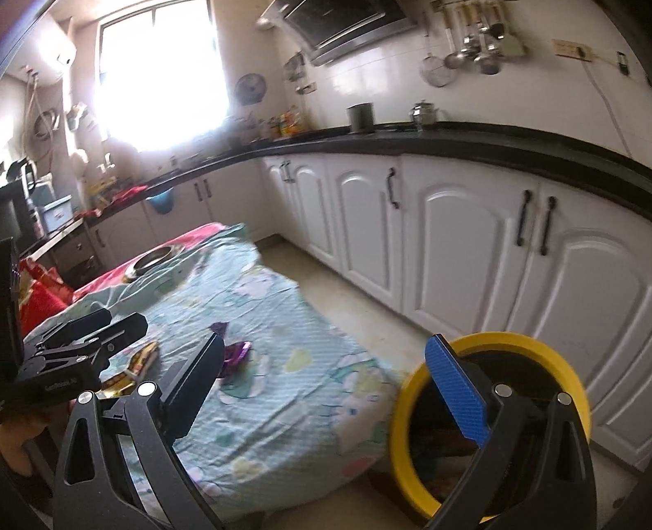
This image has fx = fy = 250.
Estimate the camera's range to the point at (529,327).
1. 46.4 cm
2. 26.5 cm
1
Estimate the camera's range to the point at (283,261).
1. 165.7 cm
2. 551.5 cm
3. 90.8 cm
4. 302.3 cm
1
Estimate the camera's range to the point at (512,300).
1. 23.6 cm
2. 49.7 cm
2
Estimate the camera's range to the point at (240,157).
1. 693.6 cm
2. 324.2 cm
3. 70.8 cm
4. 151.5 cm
4
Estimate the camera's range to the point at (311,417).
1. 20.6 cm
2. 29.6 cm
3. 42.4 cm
1
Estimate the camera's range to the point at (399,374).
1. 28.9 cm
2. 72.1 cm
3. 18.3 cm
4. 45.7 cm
1
